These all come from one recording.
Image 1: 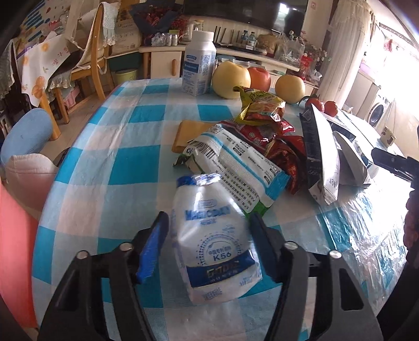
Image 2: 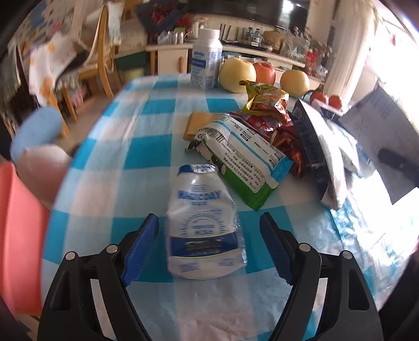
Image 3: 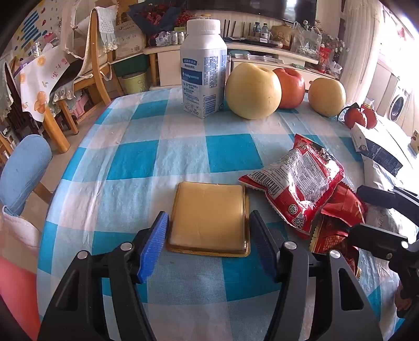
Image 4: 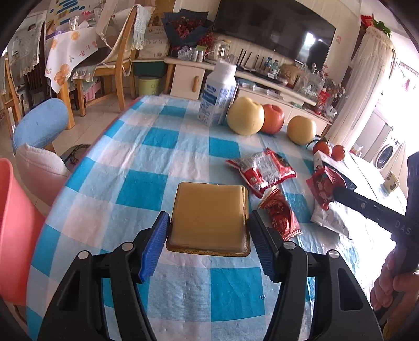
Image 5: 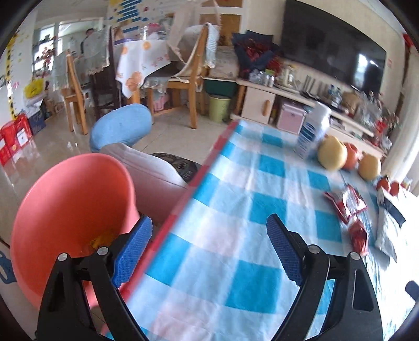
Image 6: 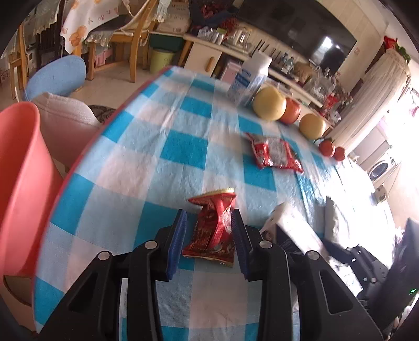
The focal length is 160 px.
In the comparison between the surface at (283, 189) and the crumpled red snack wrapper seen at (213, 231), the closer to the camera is the crumpled red snack wrapper seen at (213, 231).
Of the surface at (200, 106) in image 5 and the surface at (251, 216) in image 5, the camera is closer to the surface at (251, 216) in image 5.
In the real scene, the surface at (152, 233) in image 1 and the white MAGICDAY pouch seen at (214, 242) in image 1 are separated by 3.8 cm, point to point.
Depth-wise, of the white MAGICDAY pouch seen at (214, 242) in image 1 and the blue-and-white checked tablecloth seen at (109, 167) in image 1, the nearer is the white MAGICDAY pouch.
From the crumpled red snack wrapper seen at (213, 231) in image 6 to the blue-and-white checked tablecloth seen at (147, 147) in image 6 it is 12.4 cm.
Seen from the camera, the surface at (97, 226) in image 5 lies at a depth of 22.3 cm.
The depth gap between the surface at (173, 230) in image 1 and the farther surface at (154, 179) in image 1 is 5.8 cm.
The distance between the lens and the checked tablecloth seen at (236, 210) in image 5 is 21.4 cm.
